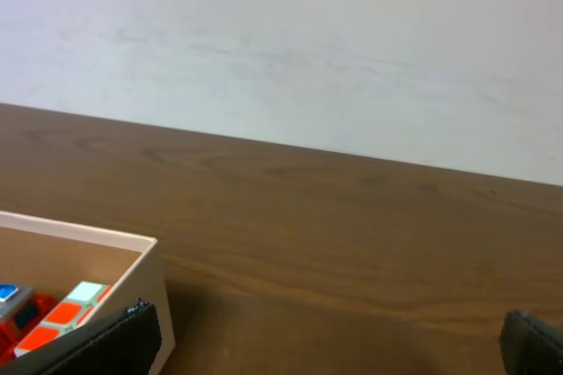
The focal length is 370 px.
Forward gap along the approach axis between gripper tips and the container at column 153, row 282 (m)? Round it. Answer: 0.11 meters
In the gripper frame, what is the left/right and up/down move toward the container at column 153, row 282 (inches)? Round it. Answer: 4 inches left and 3 inches down
